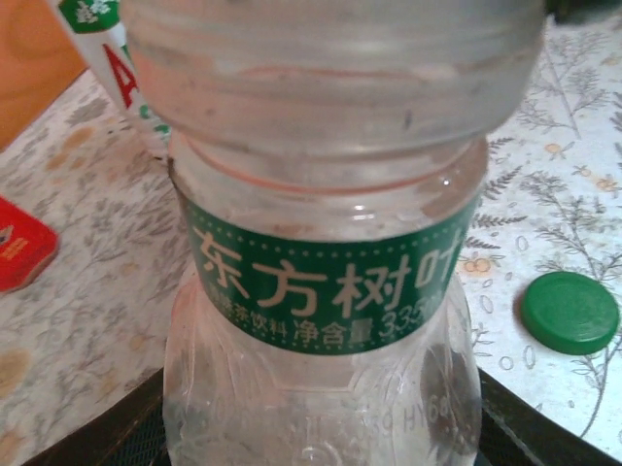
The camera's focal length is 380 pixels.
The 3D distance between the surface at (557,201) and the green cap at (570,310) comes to 7.8 cm.
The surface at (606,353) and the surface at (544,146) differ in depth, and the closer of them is the surface at (606,353).
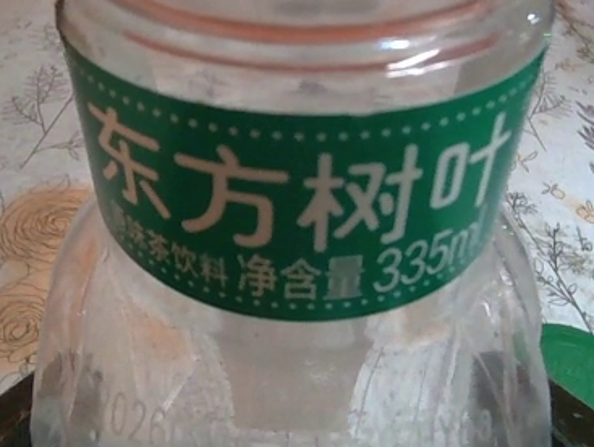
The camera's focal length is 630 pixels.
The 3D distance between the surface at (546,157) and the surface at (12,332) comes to 22.4 cm.
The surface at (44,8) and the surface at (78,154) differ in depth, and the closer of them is the surface at (78,154).
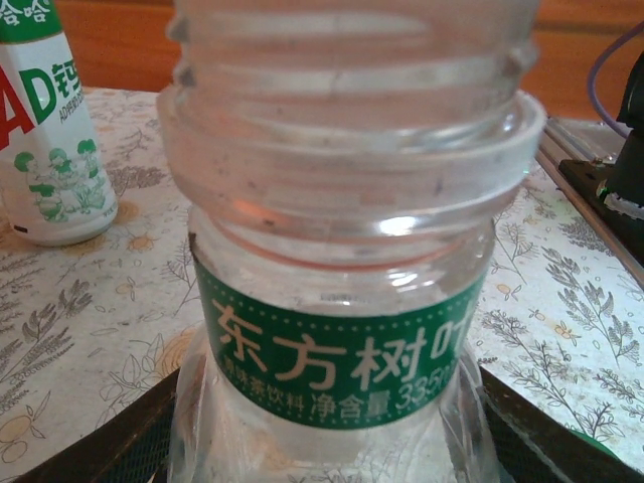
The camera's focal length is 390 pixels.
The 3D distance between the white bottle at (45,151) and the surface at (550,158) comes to 48.6 cm.
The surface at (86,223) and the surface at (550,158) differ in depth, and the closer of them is the surface at (86,223).
